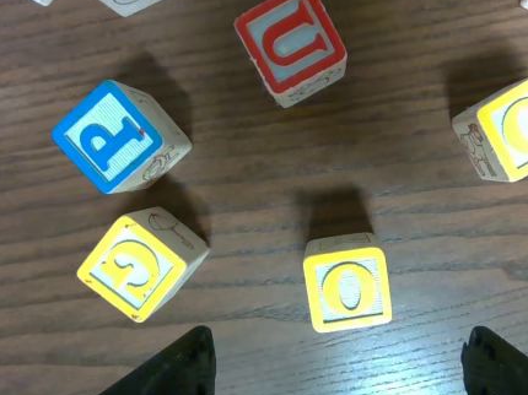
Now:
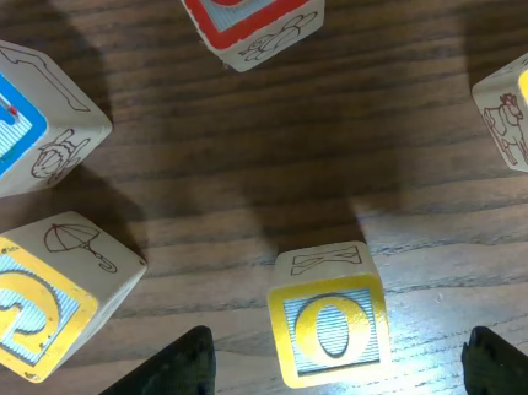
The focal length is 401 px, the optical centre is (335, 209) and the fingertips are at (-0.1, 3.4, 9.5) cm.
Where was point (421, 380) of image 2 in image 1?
[417, 346]
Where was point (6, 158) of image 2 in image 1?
[134, 163]
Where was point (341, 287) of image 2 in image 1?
[356, 257]
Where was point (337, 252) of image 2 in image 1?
[352, 237]
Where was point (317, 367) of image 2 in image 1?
[337, 317]
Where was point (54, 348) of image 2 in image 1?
[153, 297]
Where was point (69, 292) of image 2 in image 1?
[166, 256]
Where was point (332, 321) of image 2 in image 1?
[349, 282]
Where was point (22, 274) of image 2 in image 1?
[136, 243]
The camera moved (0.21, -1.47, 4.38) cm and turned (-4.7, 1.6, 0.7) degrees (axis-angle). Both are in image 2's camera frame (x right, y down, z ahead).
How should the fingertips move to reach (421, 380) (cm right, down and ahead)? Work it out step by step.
Match in image 1: (417, 346)
Lens distortion: small
Corrected for the turn = (417, 346) rotated by (4.7, -1.6, -0.7) degrees = (405, 309)
Shift in y = 309 - 380 = -71 px
Pixels from centre = 309 - 209 = 100 px
Depth = (focal length · move down - pixels from centre · move ahead) / shift = (401 · (-1.47) - 100 · 4.38) / (-71) = (-589.47 - 438) / (-71) = -1027.47 / (-71) = 14.5 cm
Right of the camera = (x - centre x) · depth / focal length = (421 - 335) · 14.5 / 401 = 3.1 cm
Down from the camera = (y - centre y) · depth / focal length = (380 - 209) · 14.5 / 401 = 6.2 cm
From the fingertips = (right, down, depth) - fingertips = (3.1, 6.2, 14.5) - (-0.1, 3.4, 9.5) = (3.2, 2.8, 5.0) cm
Between the fingers? no
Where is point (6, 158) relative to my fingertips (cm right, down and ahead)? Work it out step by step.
Match in image 1: (134, 163)
Lens distortion: small
Corrected for the turn = (134, 163) rotated by (4.7, -1.6, -0.7) degrees = (116, 131)
Shift in x = 116 - 6 = 110 px
Pixels from centre = 116 - 335 = -219 px
Depth = (focal length · move right - pixels from centre · move ahead) / shift = (401 · 0.21 - (-219) · 4.38) / 110 = (84.21 - (-959.22)) / 110 = 1043.43 / 110 = 9.5 cm
Right of the camera = (x - centre x) · depth / focal length = (6 - 335) · 9.5 / 401 = -7.8 cm
Down from the camera = (y - centre y) · depth / focal length = (158 - 209) · 9.5 / 401 = -1.2 cm
From the fingertips = (right, down, depth) - fingertips = (-7.8, -1.2, 9.5) - (-0.1, 3.4, 9.5) = (-7.7, -4.6, 0.0) cm
Between the fingers? no
